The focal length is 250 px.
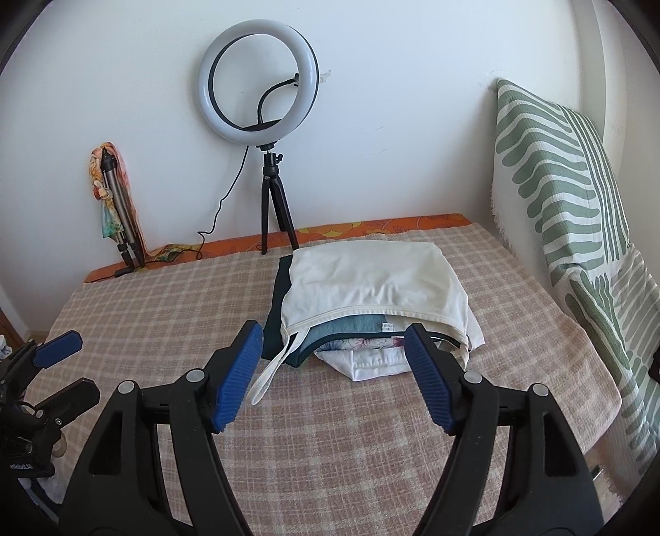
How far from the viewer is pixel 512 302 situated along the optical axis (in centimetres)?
36.5

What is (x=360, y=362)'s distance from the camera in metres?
0.287

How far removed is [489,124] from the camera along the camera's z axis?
508 millimetres

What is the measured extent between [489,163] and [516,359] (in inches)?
21.36

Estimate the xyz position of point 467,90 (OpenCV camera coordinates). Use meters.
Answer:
(0.336, -0.416, 0.453)

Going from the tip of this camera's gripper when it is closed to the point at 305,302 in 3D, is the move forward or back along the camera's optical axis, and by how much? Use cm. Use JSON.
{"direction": "forward", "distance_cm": 16.7}

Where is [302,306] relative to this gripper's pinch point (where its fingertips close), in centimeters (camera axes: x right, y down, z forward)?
(-3.4, 1.9, 16.4)

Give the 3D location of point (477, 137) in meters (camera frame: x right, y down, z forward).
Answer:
(0.383, -0.320, 0.530)

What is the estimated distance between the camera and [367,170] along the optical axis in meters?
0.557

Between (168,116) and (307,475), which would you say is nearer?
(307,475)

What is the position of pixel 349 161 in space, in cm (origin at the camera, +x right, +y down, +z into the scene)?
(4.1, -21.9, 54.0)

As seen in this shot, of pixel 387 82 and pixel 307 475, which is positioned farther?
pixel 387 82

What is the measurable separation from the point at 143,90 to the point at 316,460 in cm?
71.8

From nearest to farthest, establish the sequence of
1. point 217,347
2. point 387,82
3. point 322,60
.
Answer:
point 217,347 < point 322,60 < point 387,82

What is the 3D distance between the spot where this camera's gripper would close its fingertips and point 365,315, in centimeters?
18.4

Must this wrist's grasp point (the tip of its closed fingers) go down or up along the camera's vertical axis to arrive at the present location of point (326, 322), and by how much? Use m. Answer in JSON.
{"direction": "down", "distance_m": 0.037}

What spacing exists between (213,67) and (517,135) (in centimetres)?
68.4

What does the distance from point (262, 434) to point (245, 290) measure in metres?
0.260

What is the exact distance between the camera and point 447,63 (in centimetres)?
41.2

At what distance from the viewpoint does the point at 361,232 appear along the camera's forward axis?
592 mm

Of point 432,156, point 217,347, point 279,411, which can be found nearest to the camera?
point 279,411

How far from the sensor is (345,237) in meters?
0.577

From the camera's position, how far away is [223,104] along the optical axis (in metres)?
0.416

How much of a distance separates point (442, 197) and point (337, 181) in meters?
0.292

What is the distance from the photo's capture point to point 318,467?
199mm

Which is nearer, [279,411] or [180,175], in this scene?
[279,411]

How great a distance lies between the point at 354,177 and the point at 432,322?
386 mm
